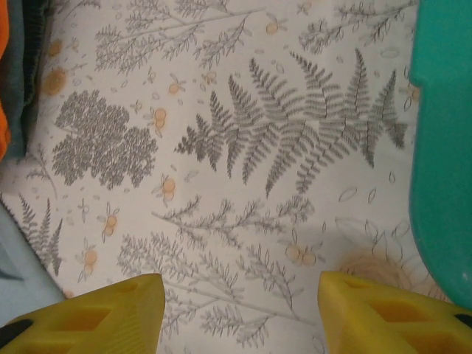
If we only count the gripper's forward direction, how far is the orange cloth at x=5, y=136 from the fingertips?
about 7.0 inches
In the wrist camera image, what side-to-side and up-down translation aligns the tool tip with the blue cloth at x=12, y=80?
left: 8.2 inches, up: 1.6 inches
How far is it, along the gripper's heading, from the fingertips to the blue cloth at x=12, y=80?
about 8.2 inches
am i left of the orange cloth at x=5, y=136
no
